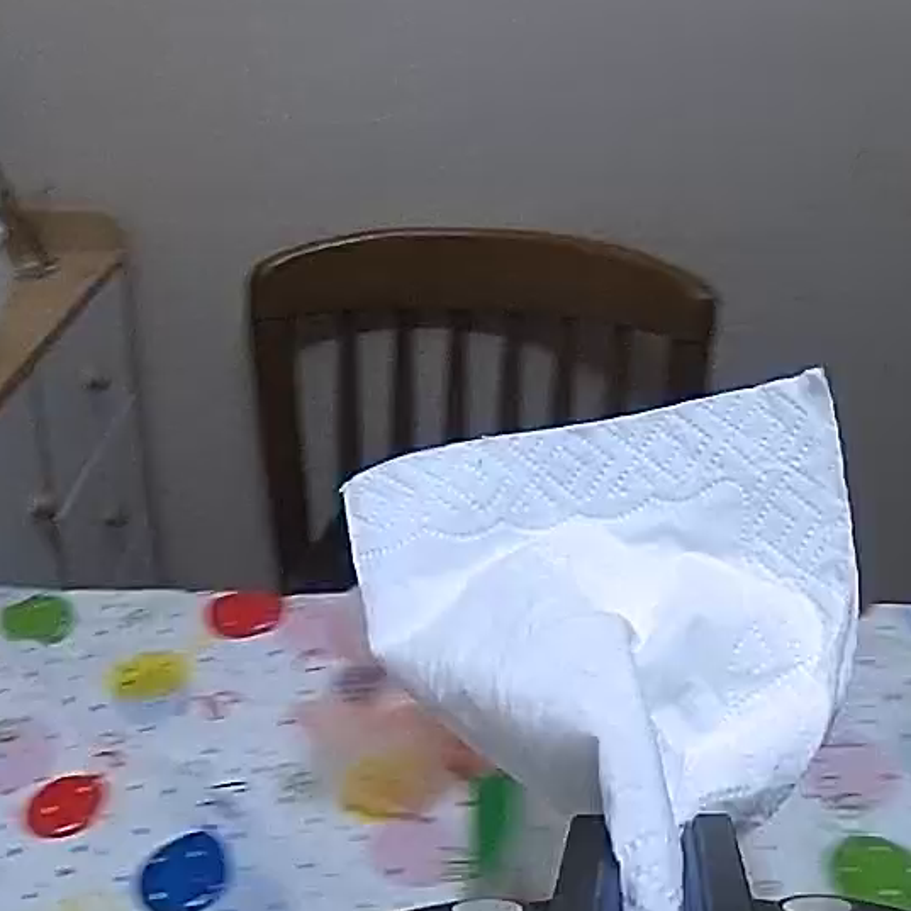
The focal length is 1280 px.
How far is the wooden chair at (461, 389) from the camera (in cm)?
124.7
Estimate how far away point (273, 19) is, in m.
1.067
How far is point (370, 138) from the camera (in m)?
1.136
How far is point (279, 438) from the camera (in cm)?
122.1
